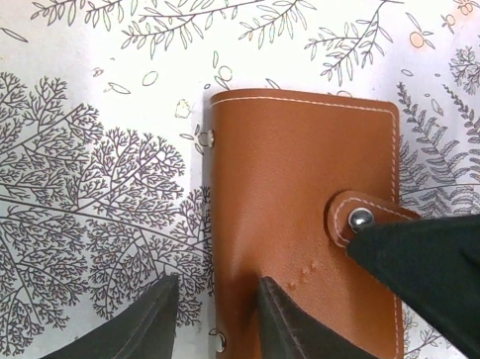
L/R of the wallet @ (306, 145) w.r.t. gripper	right
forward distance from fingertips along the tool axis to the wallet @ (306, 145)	4cm
